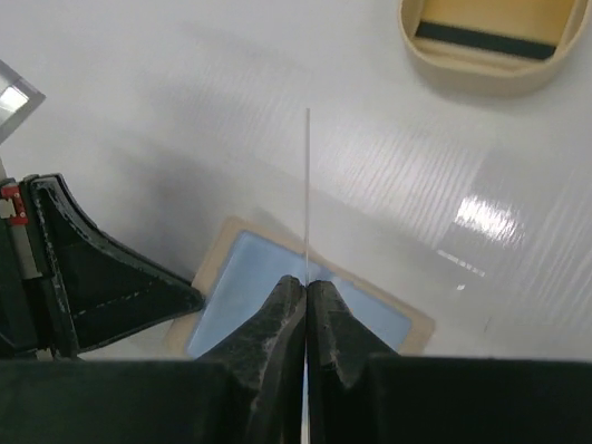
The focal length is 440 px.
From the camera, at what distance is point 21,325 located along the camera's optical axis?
21.9cm

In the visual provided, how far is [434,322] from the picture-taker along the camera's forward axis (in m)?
0.273

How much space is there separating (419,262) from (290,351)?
0.694ft

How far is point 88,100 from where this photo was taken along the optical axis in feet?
1.203

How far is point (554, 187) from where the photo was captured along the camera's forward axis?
25.7 centimetres

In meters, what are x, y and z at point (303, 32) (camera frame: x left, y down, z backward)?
(-0.006, -0.134, -0.315)

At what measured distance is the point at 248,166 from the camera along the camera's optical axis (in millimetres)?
318

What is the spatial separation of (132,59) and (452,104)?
250 mm

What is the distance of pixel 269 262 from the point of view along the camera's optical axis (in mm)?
308

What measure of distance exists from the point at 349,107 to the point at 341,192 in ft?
0.192

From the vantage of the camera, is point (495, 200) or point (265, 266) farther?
point (265, 266)

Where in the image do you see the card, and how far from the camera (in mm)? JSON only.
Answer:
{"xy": [308, 192], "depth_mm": 303}

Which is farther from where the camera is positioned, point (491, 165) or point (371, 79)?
point (371, 79)

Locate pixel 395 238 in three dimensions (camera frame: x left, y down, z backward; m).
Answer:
(-0.066, 0.011, -0.283)

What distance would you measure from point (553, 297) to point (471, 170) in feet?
0.300

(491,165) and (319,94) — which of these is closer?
(491,165)

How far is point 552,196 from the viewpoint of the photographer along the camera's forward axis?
257 mm

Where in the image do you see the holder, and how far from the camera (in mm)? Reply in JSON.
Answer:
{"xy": [240, 270], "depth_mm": 314}

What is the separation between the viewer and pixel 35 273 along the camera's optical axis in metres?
0.224
